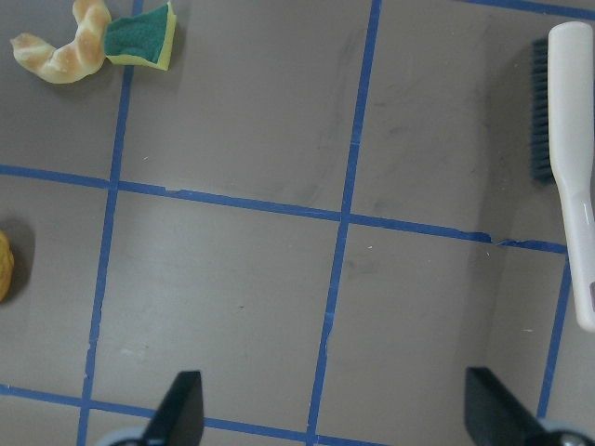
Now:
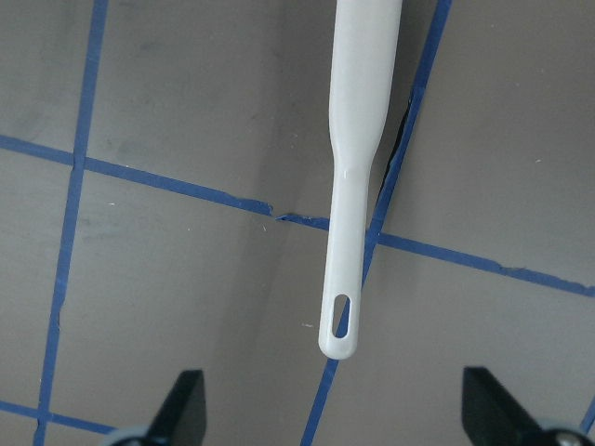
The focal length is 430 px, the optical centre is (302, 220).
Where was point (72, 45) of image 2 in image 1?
[341, 135]
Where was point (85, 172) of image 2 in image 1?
[350, 225]
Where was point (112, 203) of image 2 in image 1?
[369, 247]
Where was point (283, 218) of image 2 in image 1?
[502, 244]
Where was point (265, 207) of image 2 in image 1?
[487, 237]
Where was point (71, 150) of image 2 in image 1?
[339, 210]
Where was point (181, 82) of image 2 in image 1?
[419, 152]
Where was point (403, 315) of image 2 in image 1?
out of view
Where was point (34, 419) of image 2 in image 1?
[303, 442]
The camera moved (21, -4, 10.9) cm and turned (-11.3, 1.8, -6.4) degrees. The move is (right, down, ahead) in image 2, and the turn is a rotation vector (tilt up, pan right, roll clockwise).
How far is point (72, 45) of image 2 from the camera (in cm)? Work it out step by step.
Same point in image 1: (341, 135)
Lens distortion: small
Without the rotation = (341, 135) rotated by (11.3, -1.8, 6.4) degrees = (344, 47)
Parallax in x = 344 − 72 = 272 px
Pixels from centre = 344 − 302 = 42 px
Depth = (focal length × move right − pixels from centre × move ahead) / parallax = (430 × 21 − 42 × 10.9) / 272 = (9030 − 457.8) / 272 = 8572.2 / 272 = 31.5 cm
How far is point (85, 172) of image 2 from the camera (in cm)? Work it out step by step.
Same point in image 1: (350, 225)
Lens distortion: small
Without the rotation = (350, 225) rotated by (11.3, -1.8, 6.4) degrees = (341, 144)
Parallax in x = 341 − 85 = 256 px
Pixels from centre = 341 − 302 = 39 px
Depth = (focal length × move right − pixels from centre × move ahead) / parallax = (430 × 21 − 39 × 10.9) / 256 = (9030 − 425.1) / 256 = 8604.9 / 256 = 33.6 cm
